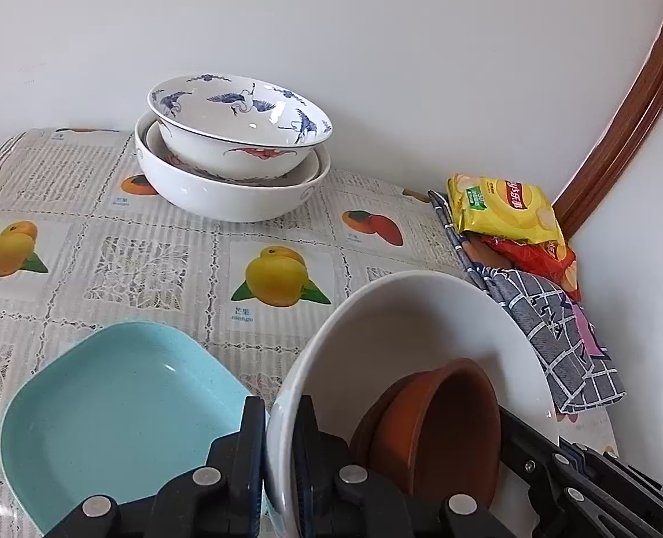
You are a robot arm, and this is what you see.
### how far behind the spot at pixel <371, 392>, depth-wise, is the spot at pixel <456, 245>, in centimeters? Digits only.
35.5

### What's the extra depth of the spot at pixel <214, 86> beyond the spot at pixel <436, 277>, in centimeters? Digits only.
23.0

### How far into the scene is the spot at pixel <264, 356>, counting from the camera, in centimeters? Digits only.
25.5

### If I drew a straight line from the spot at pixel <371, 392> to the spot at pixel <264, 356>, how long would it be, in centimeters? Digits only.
14.1

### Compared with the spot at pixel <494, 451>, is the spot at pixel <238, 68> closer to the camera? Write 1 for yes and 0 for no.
0

